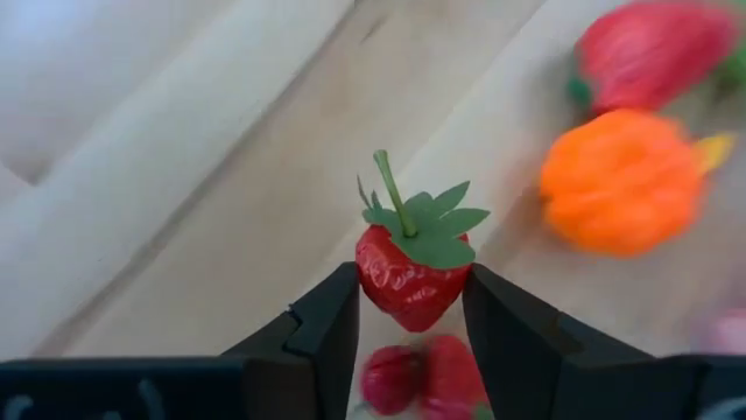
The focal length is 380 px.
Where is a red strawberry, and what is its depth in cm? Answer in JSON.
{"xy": [410, 263], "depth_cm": 9.8}
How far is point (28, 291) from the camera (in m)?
0.120
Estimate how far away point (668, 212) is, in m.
0.125
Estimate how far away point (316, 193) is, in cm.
14.0
